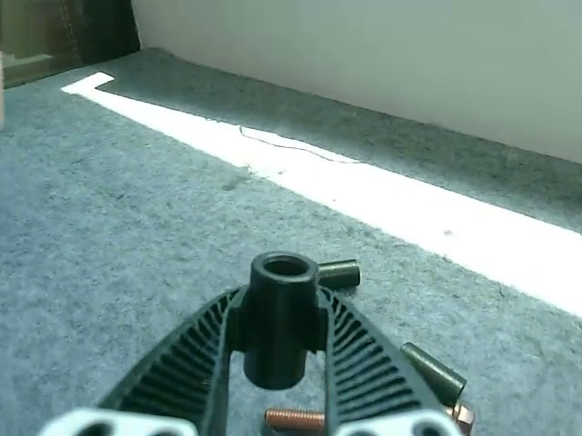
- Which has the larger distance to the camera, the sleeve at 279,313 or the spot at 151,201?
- the spot at 151,201
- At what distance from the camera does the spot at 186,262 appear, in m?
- ~0.291 m
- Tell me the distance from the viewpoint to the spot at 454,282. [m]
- ~0.274 m
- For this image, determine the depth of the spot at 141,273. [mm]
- ~282 mm
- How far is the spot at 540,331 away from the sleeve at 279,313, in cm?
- ~20.0 cm
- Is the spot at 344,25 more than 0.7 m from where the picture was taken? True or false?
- false
